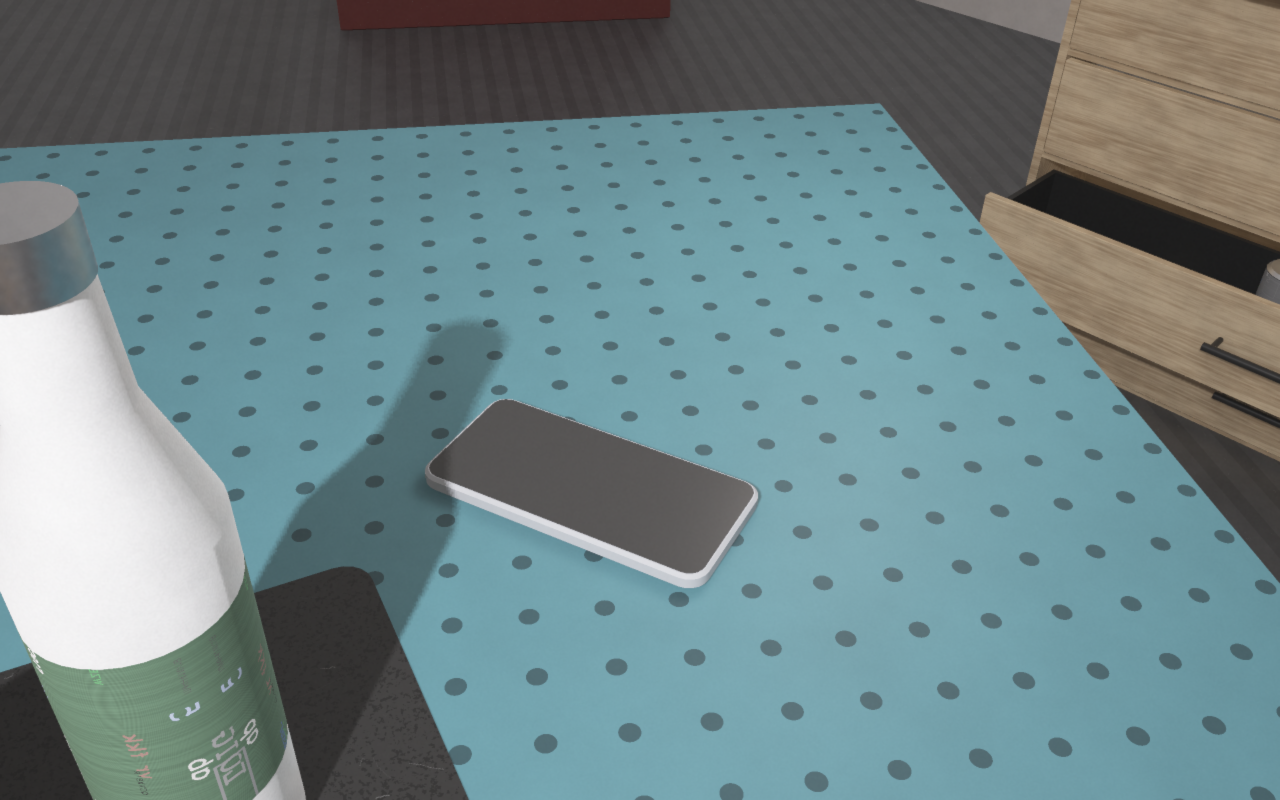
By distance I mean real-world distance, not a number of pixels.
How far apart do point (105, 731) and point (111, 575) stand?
0.058 metres

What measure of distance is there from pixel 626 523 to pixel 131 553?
0.248 metres

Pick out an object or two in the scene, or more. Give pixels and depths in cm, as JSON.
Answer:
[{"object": "bottle", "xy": [121, 543], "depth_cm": 28.5}]

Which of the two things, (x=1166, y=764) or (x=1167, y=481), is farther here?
(x=1167, y=481)

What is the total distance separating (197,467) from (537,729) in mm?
177

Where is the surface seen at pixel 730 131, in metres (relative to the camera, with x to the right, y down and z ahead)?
(0.066, -0.195, 0.846)

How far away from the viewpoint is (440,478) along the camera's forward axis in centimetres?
52.4

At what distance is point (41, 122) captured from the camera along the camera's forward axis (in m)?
2.439

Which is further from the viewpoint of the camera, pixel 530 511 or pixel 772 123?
pixel 772 123

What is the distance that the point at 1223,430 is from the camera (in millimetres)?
1667

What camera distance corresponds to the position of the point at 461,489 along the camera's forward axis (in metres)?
0.520

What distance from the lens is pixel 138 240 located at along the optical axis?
0.703m

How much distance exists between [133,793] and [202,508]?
0.095 m

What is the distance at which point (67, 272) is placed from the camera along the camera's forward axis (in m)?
0.255

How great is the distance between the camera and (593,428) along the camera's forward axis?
555 millimetres

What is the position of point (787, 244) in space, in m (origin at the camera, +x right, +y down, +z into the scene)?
(0.091, -0.096, 0.717)

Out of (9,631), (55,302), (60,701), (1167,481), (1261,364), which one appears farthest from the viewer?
(1261,364)

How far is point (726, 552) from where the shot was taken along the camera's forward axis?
500 millimetres
